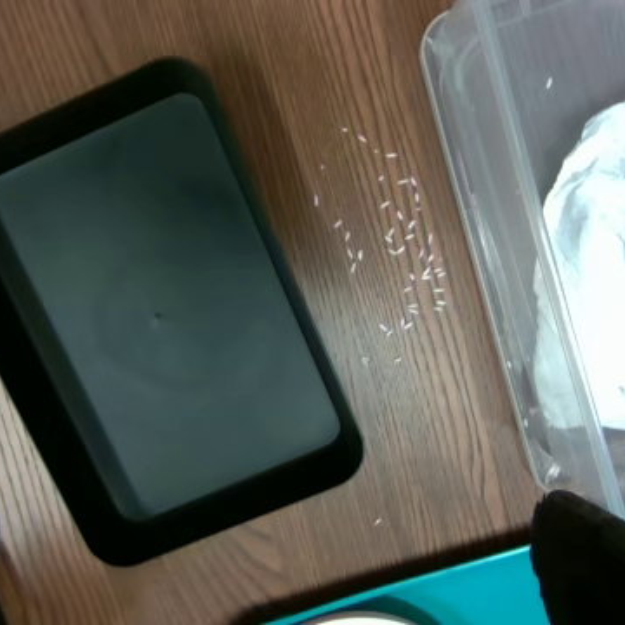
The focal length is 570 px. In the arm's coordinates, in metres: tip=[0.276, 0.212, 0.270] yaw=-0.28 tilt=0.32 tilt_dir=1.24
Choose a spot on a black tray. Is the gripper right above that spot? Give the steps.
Black tray: at (94, 219)
Spot straight below the gripper: (259, 309)
Offset right in the picture ≈ -0.108 m
Offset up in the picture ≈ 0.056 m
Picture right, in the arm's axes = (cos(yaw), sin(yaw)) = (cos(-0.28), sin(-0.28)) = (0.961, -0.276)
Picture up, in the arm's axes = (-sin(yaw), cos(yaw)) = (0.276, 0.961)
Move = offset right · picture right + offset up · picture up = -0.108 · (0.961, -0.276) + 0.056 · (0.276, 0.961) = (-0.088, 0.084) m
New position = tip + move = (0.276, 0.212) + (-0.088, 0.084) = (0.188, 0.296) m
Distance to move = √((-0.088)² + 0.084²) = 0.122 m
Lined up (within 0.02 m)? 0.122 ≥ 0.02, so no
